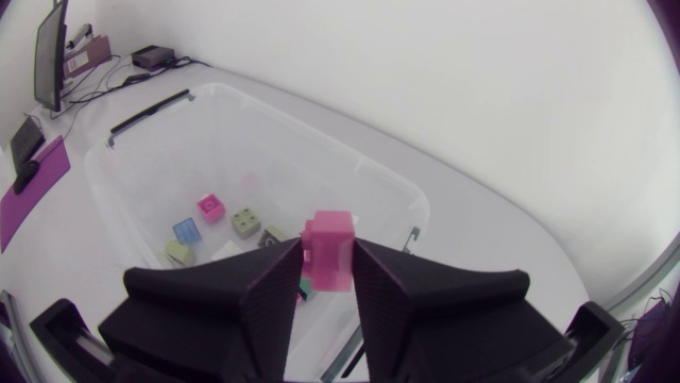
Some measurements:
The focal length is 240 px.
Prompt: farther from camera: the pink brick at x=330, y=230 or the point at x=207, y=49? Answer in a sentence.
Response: Of the pink brick at x=330, y=230 and the point at x=207, y=49, the one with the larger depth is the point at x=207, y=49.

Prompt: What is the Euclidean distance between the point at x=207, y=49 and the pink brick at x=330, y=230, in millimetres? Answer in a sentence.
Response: The point at x=207, y=49 and the pink brick at x=330, y=230 are 851 millimetres apart.

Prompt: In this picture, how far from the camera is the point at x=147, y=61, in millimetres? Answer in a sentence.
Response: The z-distance from the camera to the point at x=147, y=61 is 628 millimetres.

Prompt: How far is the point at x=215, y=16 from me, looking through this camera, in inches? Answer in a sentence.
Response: The estimated depth of the point at x=215, y=16 from the camera is 22.5 inches.

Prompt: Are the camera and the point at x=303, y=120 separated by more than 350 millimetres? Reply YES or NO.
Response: YES

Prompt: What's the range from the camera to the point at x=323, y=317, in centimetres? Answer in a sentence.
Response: The point at x=323, y=317 lies at roughly 26.2 centimetres from the camera.

